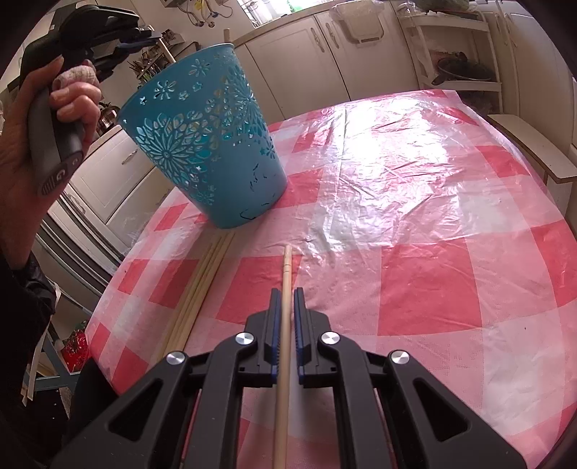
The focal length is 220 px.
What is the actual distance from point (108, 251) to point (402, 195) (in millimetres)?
844

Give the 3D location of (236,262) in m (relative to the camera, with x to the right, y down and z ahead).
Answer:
(-0.043, 0.017, 0.182)

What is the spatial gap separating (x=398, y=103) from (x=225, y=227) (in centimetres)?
31.0

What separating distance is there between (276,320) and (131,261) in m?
0.301

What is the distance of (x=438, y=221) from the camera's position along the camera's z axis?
0.120 metres

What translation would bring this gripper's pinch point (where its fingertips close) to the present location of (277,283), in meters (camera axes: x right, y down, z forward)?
(-0.008, -0.008, 0.019)

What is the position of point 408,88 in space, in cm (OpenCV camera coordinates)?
(57.7, -74.1, 76.6)

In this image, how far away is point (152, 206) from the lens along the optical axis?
3.663 feet

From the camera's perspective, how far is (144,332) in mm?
167

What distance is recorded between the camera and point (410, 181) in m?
0.155

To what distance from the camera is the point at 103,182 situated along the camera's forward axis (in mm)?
822

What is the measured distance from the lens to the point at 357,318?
107 millimetres

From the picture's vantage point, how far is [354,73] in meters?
0.794

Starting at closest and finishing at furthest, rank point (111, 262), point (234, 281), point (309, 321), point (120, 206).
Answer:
point (309, 321)
point (234, 281)
point (111, 262)
point (120, 206)

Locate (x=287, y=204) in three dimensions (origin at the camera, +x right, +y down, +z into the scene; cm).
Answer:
(-0.1, -3.5, 20.6)

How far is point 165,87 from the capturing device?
110 mm

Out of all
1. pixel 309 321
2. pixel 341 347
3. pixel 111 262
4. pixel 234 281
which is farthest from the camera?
pixel 111 262

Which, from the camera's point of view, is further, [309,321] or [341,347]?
[309,321]

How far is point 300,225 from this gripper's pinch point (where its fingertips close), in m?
0.071

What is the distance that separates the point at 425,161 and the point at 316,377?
7.48 inches

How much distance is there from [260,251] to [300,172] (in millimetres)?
108

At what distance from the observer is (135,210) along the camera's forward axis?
1006mm

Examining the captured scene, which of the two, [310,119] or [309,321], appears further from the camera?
[310,119]

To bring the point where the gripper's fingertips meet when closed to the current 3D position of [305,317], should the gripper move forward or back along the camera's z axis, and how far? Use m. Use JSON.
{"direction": "back", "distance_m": 0.032}

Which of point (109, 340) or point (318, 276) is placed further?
point (109, 340)

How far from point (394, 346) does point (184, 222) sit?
0.285 m

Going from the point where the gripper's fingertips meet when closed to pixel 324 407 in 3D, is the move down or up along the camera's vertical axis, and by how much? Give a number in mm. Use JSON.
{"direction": "down", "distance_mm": 41}
